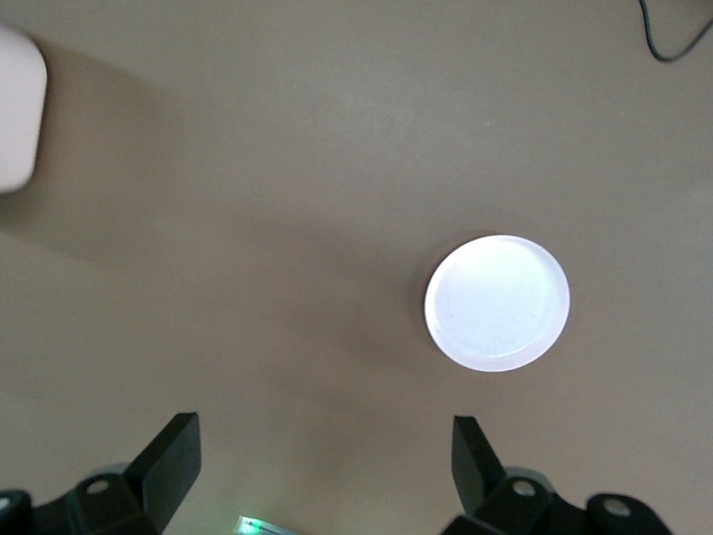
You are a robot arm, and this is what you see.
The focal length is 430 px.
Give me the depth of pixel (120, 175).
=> 56.6cm
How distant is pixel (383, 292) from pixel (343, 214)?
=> 11.7cm
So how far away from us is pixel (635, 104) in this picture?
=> 51.7cm
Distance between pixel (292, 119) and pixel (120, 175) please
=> 24.1cm
